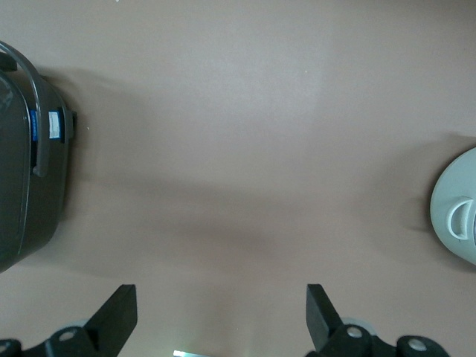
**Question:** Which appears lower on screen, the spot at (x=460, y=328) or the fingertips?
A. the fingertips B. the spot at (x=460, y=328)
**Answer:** B. the spot at (x=460, y=328)

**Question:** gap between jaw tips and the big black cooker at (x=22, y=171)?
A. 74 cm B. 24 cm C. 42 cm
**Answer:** C. 42 cm

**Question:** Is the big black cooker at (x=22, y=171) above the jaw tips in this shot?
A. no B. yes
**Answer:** B. yes

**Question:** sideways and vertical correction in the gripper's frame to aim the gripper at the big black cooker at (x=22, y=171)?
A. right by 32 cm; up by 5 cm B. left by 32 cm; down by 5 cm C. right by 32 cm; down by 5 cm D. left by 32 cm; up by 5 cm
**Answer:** D. left by 32 cm; up by 5 cm

